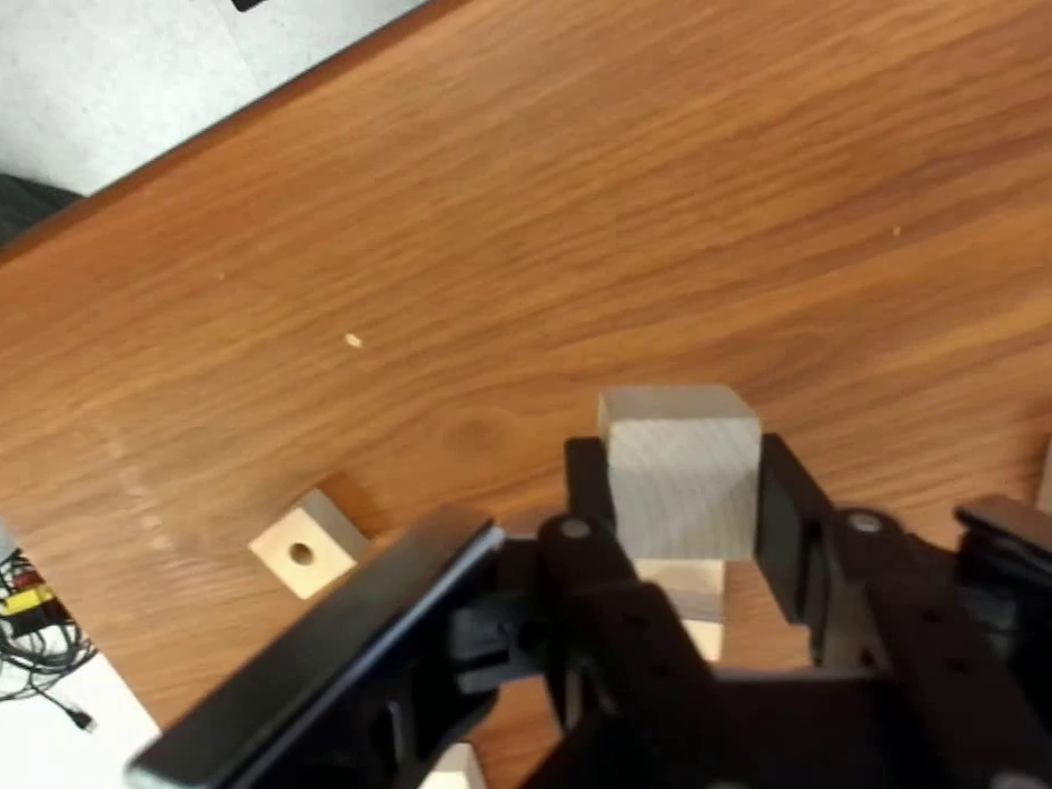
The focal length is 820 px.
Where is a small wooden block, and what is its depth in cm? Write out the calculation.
Location: (309, 546)
Endpoints: (277, 575), (345, 518)
Span in the image = √((345 - 277)² + (575 - 518)²) = 89 px
Actual span ≈ 3.3 cm
Depth = focal length · actual span / span in the image = 820 · 3.3 / 89 = 30.4 cm
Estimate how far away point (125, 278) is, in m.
0.273
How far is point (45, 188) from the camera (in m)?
1.067
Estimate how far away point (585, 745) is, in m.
0.086
